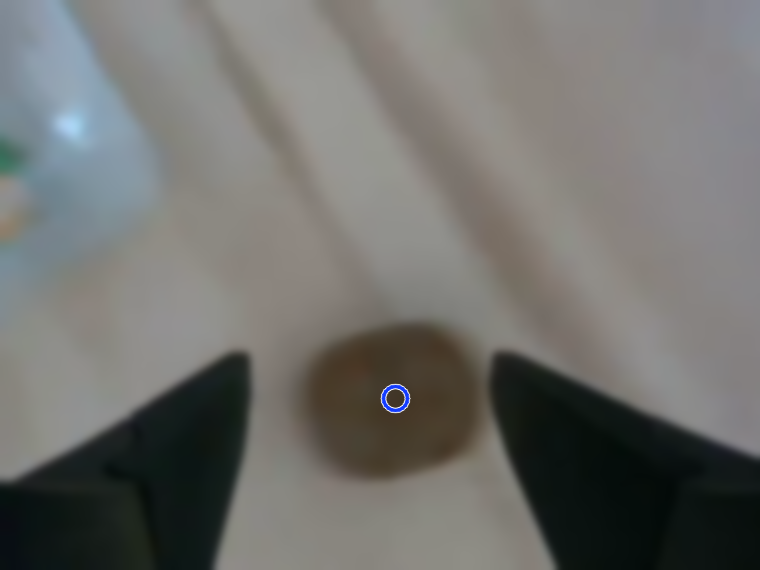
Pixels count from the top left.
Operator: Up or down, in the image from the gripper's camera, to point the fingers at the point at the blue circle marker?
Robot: Down in the wrist-cam view.
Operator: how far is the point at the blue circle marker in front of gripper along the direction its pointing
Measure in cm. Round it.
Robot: Approximately 5 cm.
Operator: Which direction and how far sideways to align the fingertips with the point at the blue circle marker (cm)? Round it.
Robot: I'd say 1 cm right.
